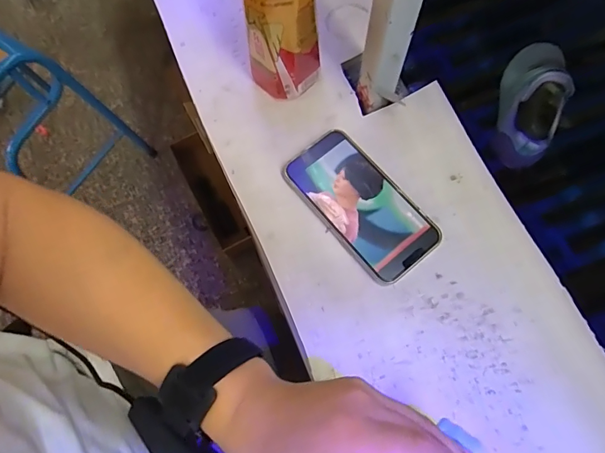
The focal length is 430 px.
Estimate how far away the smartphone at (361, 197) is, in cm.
42.9
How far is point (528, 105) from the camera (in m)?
0.472
